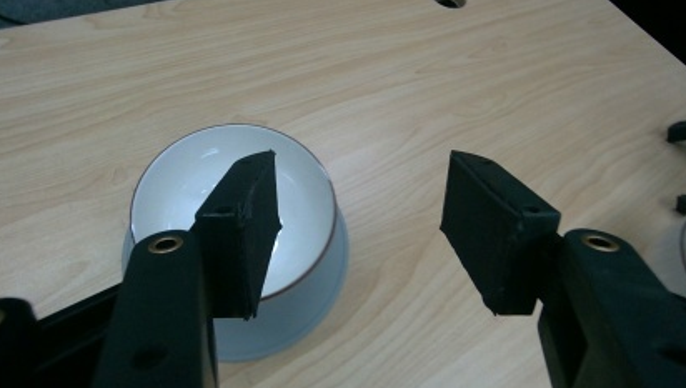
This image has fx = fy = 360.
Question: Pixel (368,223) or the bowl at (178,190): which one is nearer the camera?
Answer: bowl at (178,190)

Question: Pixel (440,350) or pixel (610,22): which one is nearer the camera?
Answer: pixel (440,350)

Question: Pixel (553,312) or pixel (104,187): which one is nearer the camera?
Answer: pixel (553,312)

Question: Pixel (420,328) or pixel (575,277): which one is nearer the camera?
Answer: pixel (575,277)

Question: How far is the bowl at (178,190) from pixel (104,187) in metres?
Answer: 0.103

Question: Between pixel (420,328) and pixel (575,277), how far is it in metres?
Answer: 0.213

